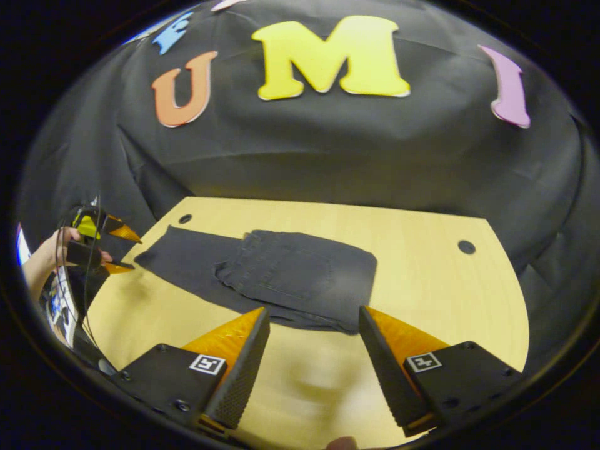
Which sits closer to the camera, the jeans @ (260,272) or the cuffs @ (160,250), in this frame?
The jeans.

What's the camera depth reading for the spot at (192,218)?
63.5 cm.

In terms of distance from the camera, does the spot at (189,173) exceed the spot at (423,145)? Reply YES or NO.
YES.

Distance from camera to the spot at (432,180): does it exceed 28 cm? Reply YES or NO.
YES.

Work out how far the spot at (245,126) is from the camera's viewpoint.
47.3 cm.

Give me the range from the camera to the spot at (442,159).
38.5 cm.

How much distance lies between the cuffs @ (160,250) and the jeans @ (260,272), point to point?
36.5 cm.

